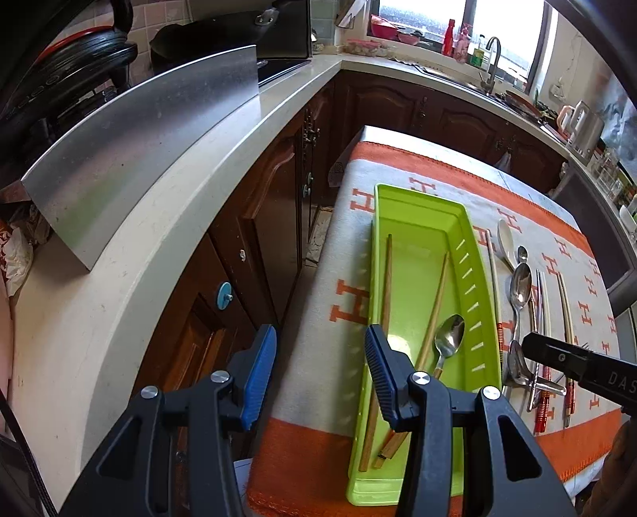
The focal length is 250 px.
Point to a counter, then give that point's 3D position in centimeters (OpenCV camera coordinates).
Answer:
[179,207], at (-10.0, -4.6, 15.4)

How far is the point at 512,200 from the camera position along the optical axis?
1.194 ft

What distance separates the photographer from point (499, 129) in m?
0.65

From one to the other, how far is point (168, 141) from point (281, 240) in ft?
1.25

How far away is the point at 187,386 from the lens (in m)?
0.23

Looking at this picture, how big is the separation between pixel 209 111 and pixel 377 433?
1.178ft

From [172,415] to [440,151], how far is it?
1.906 feet

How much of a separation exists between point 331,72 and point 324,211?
26.21 inches

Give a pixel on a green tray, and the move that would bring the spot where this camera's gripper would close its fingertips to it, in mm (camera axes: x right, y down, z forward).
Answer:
(422,207), offset (128, -111, 141)

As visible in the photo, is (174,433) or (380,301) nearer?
(174,433)

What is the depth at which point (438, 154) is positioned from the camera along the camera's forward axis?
1.394 ft

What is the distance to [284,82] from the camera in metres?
0.36

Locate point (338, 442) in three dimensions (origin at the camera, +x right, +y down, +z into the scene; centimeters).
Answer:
(1.7, 13.7, 15.9)

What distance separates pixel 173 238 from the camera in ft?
0.49

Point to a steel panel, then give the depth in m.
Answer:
[139,139], 0.137 m

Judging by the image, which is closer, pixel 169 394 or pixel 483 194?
pixel 169 394

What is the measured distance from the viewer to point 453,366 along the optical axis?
193mm

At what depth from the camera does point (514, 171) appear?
757 millimetres

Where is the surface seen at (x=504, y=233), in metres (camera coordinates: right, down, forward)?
(0.267, -0.053, 0.272)

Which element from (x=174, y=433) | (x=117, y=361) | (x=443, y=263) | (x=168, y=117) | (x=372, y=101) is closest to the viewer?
(x=174, y=433)
